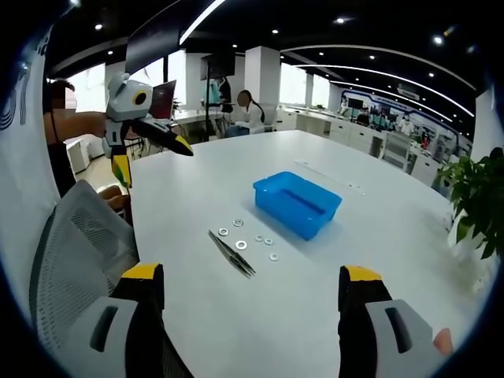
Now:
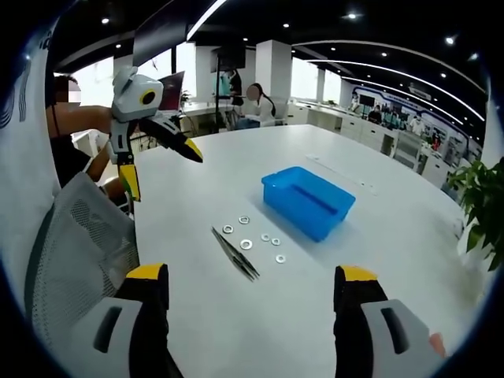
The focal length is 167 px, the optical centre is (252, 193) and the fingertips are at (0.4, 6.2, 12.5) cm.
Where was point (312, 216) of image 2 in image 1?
[301, 217]
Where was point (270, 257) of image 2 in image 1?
[264, 255]
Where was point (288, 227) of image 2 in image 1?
[279, 227]
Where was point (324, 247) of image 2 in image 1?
[314, 245]
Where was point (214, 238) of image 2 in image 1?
[211, 240]
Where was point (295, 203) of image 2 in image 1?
[286, 206]
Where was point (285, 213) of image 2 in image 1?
[276, 215]
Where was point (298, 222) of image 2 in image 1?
[289, 223]
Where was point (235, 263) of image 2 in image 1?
[232, 262]
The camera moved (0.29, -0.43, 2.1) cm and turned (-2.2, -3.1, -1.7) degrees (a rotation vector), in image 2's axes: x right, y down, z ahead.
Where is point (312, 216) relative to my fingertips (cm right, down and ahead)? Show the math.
Match in image 1: (301, 217)
Lens distortion: small
Without the rotation = (301, 217) rotated by (2.2, 3.1, 1.7) degrees = (310, 212)
Shift in y = 212 - 216 = -4 px, too small to triangulate
Estimated depth ~ 26.1 cm
Right of the camera ~ 9.8 cm
Down from the camera ~ 3.9 cm
From the fingertips = (right, down, depth) - fingertips = (9.8, 3.9, 26.1) - (0.4, 6.2, 12.5) = (9.4, -2.3, 13.6) cm
Between the fingers? no
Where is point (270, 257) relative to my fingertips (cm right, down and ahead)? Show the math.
Match in image 1: (264, 255)
Lens distortion: small
Without the rotation = (264, 255) rotated by (2.2, 3.1, 1.7) degrees = (271, 249)
Shift in y = 249 - 257 = -8 px, too small to triangulate
Estimated depth ~ 24.5 cm
Right of the camera ~ 2.7 cm
Down from the camera ~ 10.0 cm
From the fingertips = (right, down, depth) - fingertips = (2.7, 10.0, 24.5) - (0.4, 6.2, 12.5) = (2.3, 3.8, 12.0) cm
Between the fingers? no
